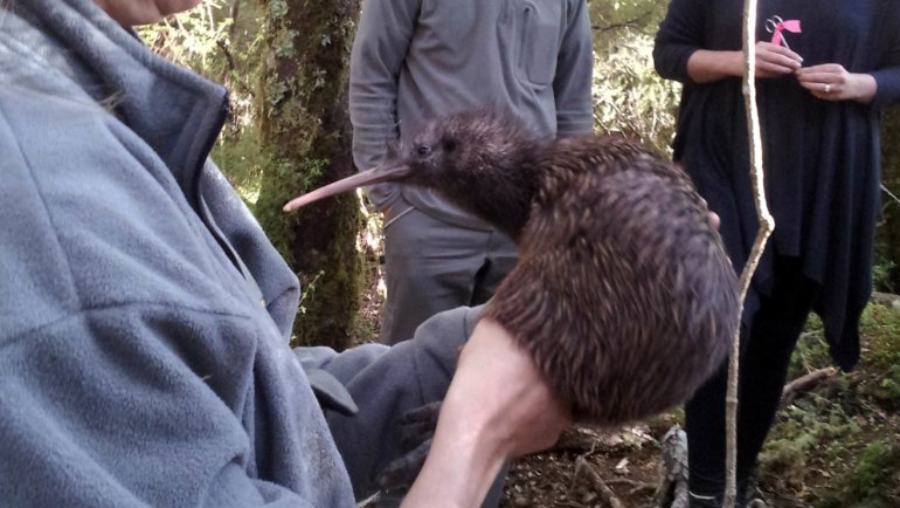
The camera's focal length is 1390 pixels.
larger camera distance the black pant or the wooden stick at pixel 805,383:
wooden stick
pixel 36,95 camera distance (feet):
6
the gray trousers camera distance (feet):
12
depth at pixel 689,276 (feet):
8
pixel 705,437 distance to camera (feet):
12
